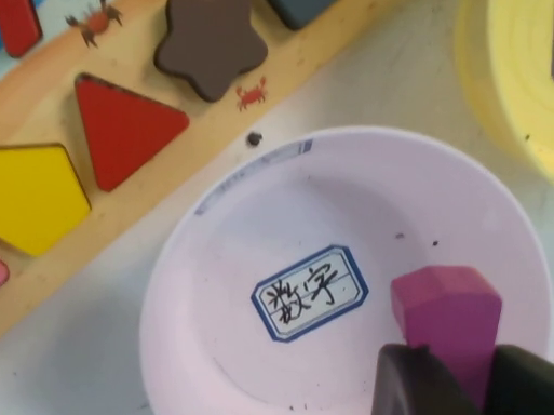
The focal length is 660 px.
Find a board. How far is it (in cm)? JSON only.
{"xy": [29, 109], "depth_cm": 20.8}
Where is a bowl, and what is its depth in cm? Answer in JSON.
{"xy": [267, 315], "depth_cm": 23.0}
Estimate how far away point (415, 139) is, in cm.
17.7
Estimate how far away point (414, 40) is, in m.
0.216
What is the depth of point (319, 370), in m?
0.235
